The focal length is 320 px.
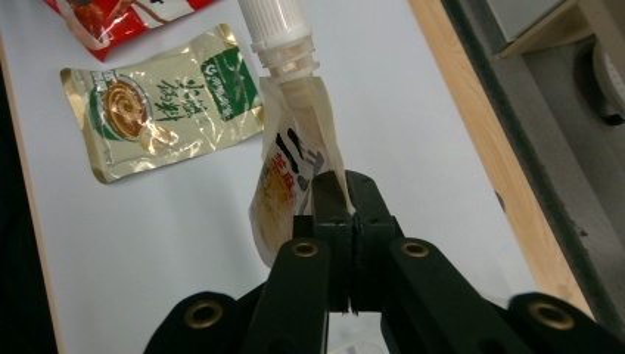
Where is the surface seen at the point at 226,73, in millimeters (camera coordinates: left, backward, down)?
(94, -350, -113)

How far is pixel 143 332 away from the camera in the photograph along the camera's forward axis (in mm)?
278

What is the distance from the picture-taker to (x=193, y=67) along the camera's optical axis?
1.157ft

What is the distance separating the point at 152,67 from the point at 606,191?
5.753ft

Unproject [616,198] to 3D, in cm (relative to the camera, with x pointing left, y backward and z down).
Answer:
(-129.8, -135.5, 9.3)

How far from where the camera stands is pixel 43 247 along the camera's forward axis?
27.6 centimetres

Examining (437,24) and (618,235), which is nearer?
(437,24)

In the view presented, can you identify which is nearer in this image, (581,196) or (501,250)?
(501,250)

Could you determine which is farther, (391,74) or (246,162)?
(391,74)

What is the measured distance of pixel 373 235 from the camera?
0.08 m

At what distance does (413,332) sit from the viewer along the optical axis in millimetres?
60

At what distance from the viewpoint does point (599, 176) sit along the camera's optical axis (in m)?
1.36

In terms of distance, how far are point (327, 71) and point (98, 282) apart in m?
0.33

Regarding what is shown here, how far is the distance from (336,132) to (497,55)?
1359 millimetres

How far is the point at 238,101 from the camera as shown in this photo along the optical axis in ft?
1.14

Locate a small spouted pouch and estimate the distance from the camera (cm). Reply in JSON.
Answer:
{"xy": [289, 158], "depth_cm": 12.4}

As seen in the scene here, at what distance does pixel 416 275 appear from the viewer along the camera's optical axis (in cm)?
6.1

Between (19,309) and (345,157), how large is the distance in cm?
36.2
